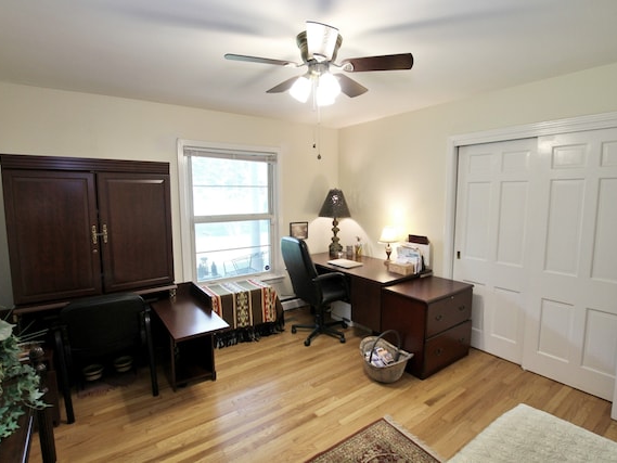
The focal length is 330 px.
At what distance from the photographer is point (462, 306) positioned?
2843 millimetres

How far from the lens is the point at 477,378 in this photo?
2580 mm

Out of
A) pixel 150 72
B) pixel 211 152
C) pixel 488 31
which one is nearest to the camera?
pixel 488 31

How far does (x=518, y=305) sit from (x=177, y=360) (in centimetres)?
294

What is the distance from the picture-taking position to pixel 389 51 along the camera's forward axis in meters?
1.98

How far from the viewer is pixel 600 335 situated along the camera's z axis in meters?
2.28

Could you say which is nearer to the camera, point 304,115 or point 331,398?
point 331,398

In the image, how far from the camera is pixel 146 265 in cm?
267

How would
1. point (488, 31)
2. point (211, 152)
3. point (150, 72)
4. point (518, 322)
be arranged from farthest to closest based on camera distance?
point (211, 152)
point (518, 322)
point (150, 72)
point (488, 31)

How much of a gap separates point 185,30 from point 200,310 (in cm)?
199

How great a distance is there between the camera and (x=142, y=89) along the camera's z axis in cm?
268

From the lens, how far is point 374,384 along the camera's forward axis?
254 centimetres

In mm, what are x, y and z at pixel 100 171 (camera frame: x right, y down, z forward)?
(-1536, -442, 2437)

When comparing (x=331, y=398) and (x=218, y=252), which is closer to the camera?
(x=331, y=398)

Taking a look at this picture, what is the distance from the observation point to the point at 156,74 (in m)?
2.35

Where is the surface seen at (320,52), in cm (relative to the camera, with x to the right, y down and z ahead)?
(6, -90, 162)

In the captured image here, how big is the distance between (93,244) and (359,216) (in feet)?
9.17

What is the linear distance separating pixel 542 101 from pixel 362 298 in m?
2.18

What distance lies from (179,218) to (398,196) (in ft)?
7.58

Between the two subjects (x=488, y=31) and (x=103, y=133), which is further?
(x=103, y=133)

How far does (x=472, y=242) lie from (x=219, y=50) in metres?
2.61

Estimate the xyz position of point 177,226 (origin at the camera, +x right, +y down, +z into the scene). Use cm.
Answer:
(-131, -6, 328)

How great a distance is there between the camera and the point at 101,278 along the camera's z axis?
2501 mm
